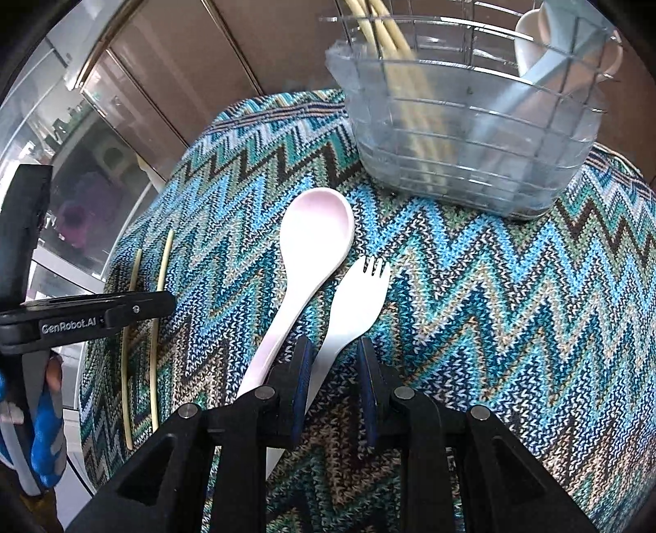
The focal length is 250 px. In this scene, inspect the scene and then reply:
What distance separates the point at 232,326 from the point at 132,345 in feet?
0.385

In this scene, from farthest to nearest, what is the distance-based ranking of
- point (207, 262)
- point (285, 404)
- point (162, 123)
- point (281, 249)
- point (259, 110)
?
point (162, 123), point (259, 110), point (207, 262), point (281, 249), point (285, 404)

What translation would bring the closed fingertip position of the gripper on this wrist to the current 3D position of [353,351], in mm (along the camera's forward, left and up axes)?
(-6, -9, 0)

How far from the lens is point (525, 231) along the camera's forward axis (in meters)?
0.120

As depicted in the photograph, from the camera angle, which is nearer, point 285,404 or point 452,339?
point 285,404

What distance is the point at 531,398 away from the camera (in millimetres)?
88

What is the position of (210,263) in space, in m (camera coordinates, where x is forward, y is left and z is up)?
(0.168, 0.089, 0.012)

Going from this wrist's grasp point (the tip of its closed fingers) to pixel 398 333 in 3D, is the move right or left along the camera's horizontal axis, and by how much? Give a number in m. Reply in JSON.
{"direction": "right", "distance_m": 0.031}

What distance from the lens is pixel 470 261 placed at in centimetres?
12.3

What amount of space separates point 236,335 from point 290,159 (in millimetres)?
142

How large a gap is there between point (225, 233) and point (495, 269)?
0.595 feet

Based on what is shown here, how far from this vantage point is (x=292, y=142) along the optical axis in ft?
0.649

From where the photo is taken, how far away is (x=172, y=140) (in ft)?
1.363

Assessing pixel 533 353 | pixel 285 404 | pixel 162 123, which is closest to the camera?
pixel 285 404

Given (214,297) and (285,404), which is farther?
(214,297)

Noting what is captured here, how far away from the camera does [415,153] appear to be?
0.372 feet

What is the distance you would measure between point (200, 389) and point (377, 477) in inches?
4.57

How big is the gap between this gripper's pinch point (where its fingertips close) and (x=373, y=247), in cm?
5.9

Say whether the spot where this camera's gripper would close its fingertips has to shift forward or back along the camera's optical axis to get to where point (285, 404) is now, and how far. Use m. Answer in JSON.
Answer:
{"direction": "back", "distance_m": 0.053}

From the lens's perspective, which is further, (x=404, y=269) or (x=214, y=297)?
(x=214, y=297)

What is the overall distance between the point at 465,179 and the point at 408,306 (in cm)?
7.5

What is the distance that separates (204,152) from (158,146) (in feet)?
1.301

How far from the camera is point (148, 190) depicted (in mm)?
756

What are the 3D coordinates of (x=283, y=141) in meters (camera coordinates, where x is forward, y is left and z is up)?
(0.203, 0.046, 0.125)

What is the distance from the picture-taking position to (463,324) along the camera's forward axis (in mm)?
113

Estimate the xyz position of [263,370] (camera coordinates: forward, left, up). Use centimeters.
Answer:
(12.1, 3.6, -4.7)

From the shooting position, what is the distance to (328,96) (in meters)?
0.226
